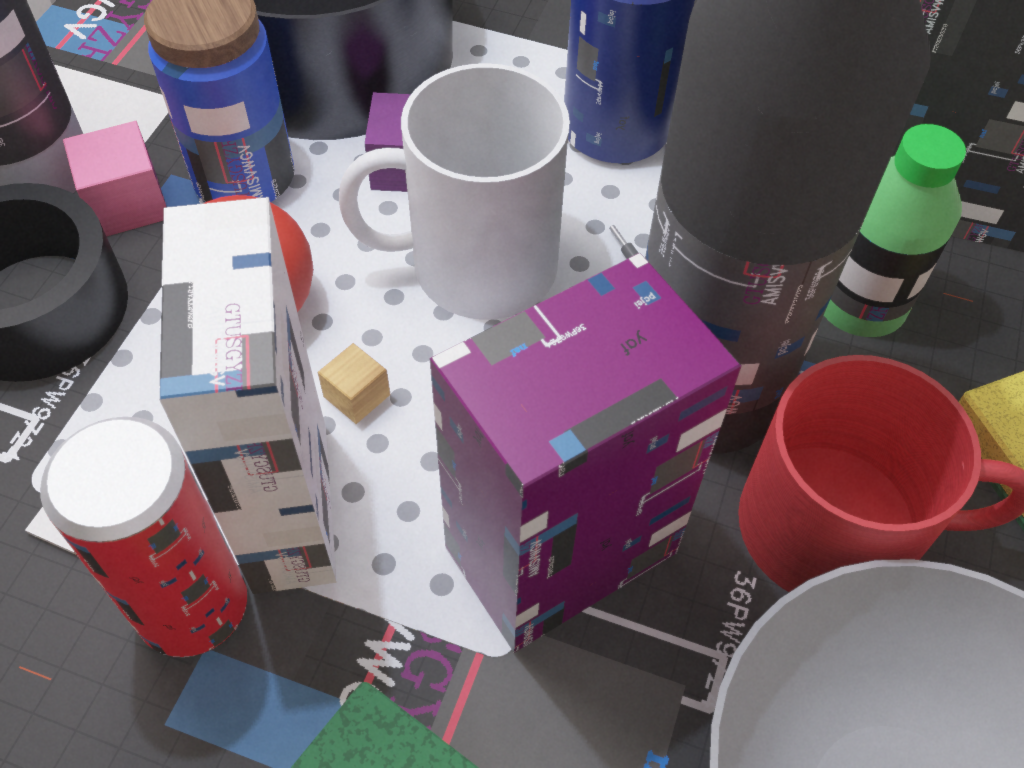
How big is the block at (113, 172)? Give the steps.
True size ≈ 5.9 cm
Opposite edges: (101, 129), (130, 229)
Size in pixels = √((130 − 101)² + (229 − 129)²) = 104 px
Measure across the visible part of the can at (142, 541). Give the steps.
True size ≈ 5.2 cm
Opposite edges: (96, 578), (203, 494)
Size in pixels = √((203 − 96)² + (578 − 494)²) = 136 px
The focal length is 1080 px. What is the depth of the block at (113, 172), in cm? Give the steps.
Depth = focal length × true size / size in pixels = 1080 × 5.9 / 104 = 61.3 cm
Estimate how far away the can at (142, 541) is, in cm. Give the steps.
Depth = focal length × true size / size in pixels = 1080 × 5.2 / 136 = 41.3 cm
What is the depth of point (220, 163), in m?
0.611
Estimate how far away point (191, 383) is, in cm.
37.5
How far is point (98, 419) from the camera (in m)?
0.571
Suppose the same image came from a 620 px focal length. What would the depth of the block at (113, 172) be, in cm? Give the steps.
Depth = focal length × true size / size in pixels = 620 × 5.9 / 104 = 35.2 cm
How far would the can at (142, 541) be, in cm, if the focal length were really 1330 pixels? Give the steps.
Depth = focal length × true size / size in pixels = 1330 × 5.2 / 136 = 50.9 cm
